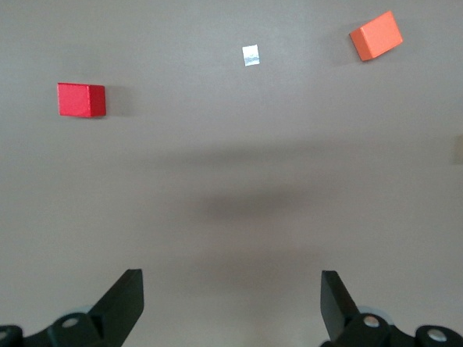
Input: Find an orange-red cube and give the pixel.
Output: (376, 36)
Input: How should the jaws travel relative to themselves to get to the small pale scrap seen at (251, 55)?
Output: Right by 0.8 centimetres, up by 20.6 centimetres, forward by 34.3 centimetres.
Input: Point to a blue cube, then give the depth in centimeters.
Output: Not in the image.
